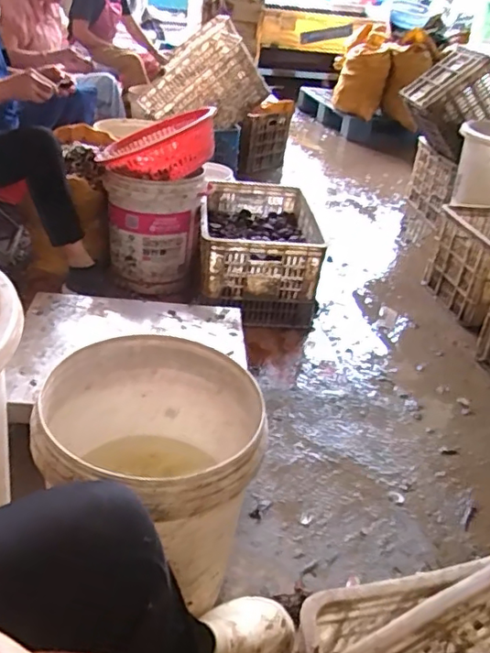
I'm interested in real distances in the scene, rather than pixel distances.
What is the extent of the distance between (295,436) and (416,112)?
1.710 metres

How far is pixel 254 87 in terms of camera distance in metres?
2.599

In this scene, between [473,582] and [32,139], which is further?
[32,139]

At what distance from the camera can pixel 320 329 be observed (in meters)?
1.730

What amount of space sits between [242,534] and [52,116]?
5.212ft

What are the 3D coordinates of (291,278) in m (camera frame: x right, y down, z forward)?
(0.134, -0.139, 1.630)

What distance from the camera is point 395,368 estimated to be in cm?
160.6

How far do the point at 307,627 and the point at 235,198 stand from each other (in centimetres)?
163.5

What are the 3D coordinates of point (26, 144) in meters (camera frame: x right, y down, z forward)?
(-0.609, -0.507, 1.519)

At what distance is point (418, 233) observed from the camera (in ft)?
8.417

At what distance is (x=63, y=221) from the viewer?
5.226 feet

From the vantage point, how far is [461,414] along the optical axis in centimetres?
148.5

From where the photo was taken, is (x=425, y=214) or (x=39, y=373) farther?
(x=425, y=214)

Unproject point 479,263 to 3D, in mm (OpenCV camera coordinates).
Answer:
(733, -200, 1788)

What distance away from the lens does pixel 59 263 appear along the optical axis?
1.748 meters

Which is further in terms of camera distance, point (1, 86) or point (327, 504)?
point (1, 86)

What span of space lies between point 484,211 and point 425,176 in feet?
2.616

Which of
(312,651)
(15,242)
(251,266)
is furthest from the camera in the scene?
(15,242)

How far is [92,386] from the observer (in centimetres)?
87.4

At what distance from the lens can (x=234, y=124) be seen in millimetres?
2597

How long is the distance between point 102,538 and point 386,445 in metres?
0.954

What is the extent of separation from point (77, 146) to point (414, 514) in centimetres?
137.2

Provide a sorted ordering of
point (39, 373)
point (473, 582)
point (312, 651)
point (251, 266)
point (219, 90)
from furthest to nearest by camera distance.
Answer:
point (219, 90)
point (251, 266)
point (39, 373)
point (312, 651)
point (473, 582)
